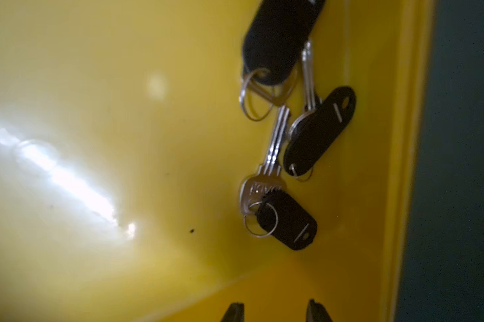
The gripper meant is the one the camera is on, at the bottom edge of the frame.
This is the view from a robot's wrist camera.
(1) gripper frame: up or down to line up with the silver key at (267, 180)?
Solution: up
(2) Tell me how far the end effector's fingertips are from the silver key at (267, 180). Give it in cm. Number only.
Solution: 5.6
